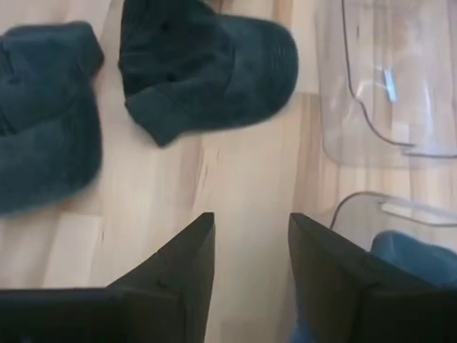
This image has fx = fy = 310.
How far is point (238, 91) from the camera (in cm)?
33.5
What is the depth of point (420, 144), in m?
0.384
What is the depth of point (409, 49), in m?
0.416
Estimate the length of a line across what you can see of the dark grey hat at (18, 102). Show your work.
Actual size ≈ 17.2 cm
Edge pixels: (3, 35), (42, 204)
Size in the image = √((42 - 3)² + (204 - 35)²) = 173 px
